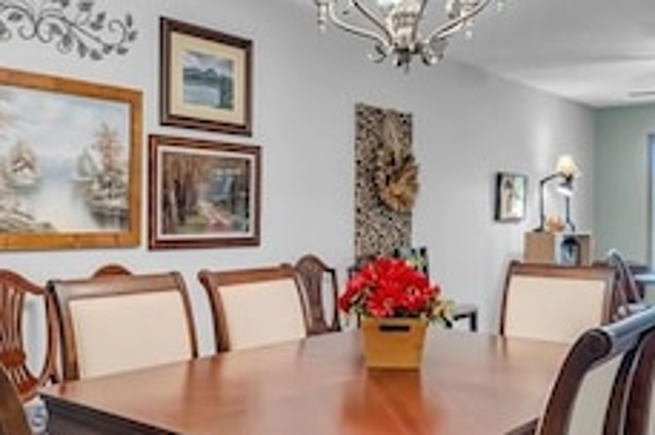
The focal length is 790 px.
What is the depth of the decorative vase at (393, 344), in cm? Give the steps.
Opposite edges: (360, 339), (427, 339)
True size ≈ 19.2 cm
Size in the image = 427 − 360 = 67 px
Distance = focal length × true size ÷ size in the image = 790 × 19.2 ÷ 67 = 226.4 cm
